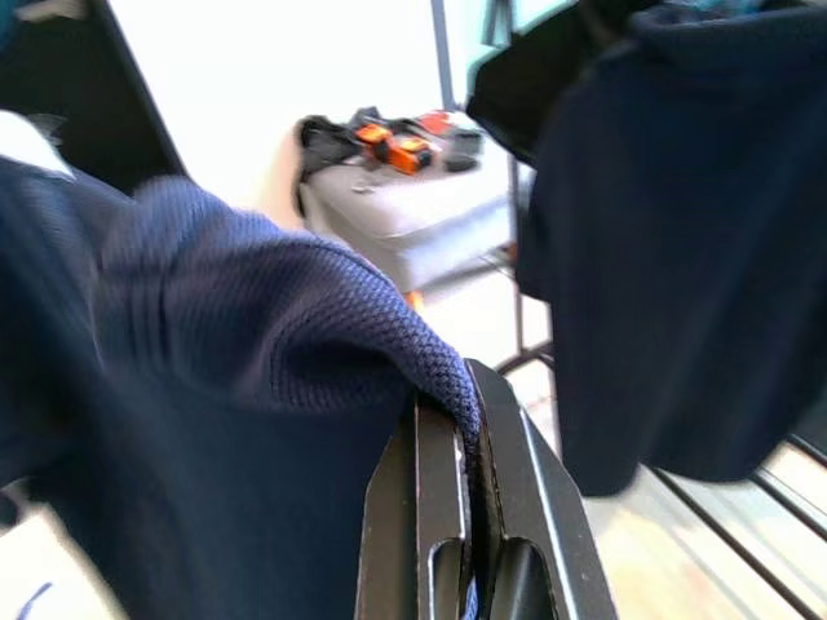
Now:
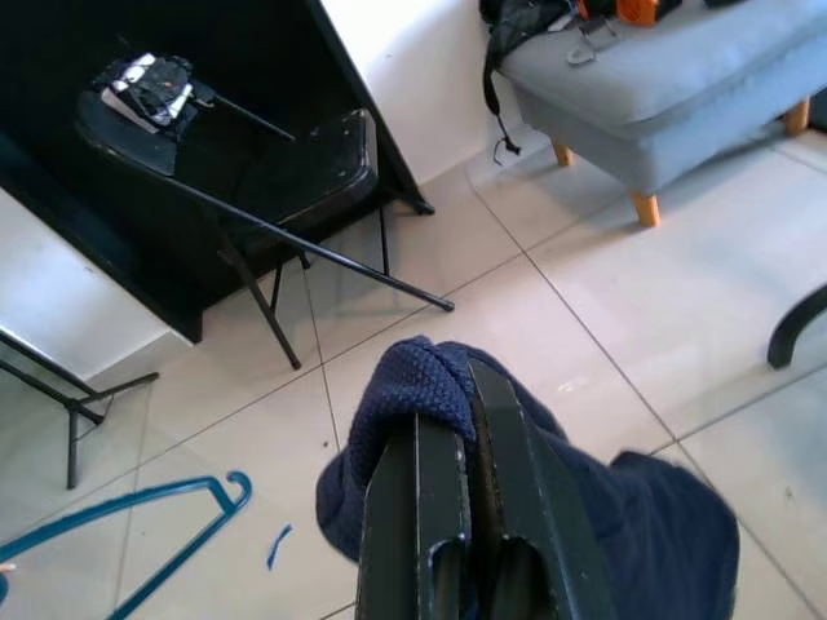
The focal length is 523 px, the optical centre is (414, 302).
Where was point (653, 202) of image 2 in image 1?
[414, 296]
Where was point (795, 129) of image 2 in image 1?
[514, 261]
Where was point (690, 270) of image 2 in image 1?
hidden
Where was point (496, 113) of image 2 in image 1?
[305, 216]
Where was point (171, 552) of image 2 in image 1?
out of view
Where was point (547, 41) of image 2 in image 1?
[341, 171]
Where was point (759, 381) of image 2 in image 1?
hidden
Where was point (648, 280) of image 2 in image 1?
hidden
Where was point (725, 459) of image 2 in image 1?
hidden
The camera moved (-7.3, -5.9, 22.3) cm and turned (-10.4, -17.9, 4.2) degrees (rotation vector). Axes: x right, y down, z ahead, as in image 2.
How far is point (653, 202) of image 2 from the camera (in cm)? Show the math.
In image 1: (414, 296)
Lens distortion: small
Without the rotation = (414, 296) rotated by (10.4, 17.9, -4.2) degrees = (581, 190)
Parallax in x = 581 − 653 = -72 px
Pixels from centre = 581 − 414 = 167 px
Depth = (focal length × move right − pixels from centre × move ahead) / parallax = (523 × (-7.3) − 167 × 22.3) / (-72) = (-3817.9 − 3724.1) / (-72) = -7542 / (-72) = 104.8 cm
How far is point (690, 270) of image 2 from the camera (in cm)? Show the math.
In image 1: hidden, so can't triangulate
Depth ≈ 97.6 cm
